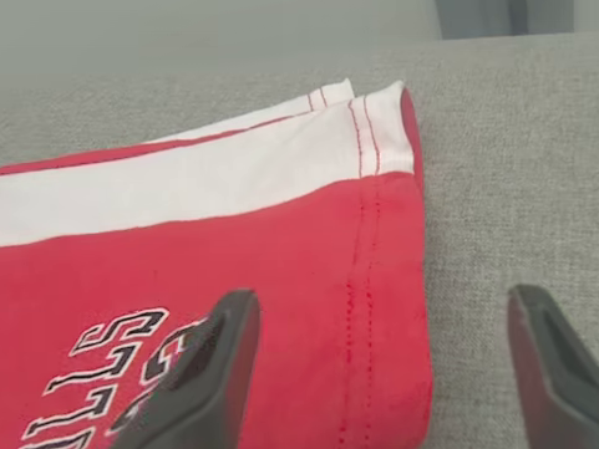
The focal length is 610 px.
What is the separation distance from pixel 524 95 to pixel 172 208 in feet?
0.388

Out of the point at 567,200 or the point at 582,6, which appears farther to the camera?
the point at 582,6

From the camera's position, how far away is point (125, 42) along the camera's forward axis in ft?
2.289

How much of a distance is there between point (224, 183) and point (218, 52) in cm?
49.3

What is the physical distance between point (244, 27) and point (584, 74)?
0.485m

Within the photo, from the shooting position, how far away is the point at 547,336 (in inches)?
3.47

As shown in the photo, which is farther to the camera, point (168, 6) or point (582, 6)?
point (168, 6)

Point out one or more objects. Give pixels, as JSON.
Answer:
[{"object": "hem", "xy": [377, 279]}]

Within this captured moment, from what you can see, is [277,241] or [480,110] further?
[480,110]

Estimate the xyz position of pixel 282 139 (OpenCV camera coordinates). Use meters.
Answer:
(-0.005, -0.027, 0.203)

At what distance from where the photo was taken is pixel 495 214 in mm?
165

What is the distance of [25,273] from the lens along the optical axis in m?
0.195

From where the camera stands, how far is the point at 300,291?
0.501 ft

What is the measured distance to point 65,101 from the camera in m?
0.302

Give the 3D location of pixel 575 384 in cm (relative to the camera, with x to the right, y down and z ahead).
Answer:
(3.7, 2.2, 7.8)

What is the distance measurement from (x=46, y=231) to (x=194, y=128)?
0.067 m

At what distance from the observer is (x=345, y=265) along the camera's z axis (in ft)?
0.507

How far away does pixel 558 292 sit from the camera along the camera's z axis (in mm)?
143
